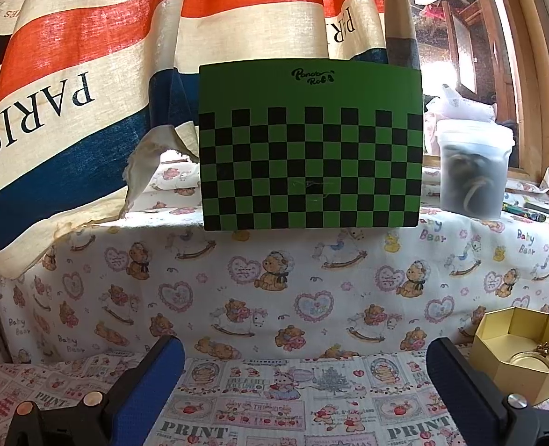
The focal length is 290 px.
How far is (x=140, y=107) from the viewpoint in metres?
0.251

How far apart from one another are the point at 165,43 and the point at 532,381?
16.73 inches

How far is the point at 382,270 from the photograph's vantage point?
0.244 m

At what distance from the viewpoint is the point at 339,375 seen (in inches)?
9.24

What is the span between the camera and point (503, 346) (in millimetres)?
225

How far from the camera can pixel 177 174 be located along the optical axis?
13.77 inches

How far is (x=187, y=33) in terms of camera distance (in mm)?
271

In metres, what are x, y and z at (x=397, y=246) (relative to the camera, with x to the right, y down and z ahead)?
(0.109, 0.019, 0.238)

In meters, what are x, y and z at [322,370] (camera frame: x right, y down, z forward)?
(0.044, 0.140, 0.244)

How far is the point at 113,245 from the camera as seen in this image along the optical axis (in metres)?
0.252

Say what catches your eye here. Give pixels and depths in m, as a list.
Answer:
- gold octagonal box (522, 380): 0.146 m
- green checkered box (312, 148): 0.204 m
- translucent tub (475, 167): 0.239 m

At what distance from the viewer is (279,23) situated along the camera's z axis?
27.5 centimetres

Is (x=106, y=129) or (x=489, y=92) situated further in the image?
(x=489, y=92)

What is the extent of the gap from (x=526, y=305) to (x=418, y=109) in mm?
284

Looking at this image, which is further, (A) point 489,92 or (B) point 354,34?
(A) point 489,92

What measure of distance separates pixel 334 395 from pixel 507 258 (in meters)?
0.231

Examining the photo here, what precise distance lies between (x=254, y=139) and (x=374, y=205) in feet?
0.341

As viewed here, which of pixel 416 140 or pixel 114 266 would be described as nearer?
pixel 416 140
